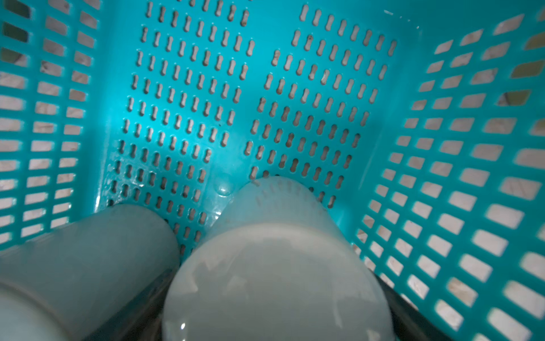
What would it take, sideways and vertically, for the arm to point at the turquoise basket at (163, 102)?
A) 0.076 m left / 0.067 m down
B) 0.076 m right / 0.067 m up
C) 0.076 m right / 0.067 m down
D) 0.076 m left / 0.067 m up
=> D
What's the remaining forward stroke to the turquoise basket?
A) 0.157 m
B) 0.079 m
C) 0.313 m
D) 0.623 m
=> B
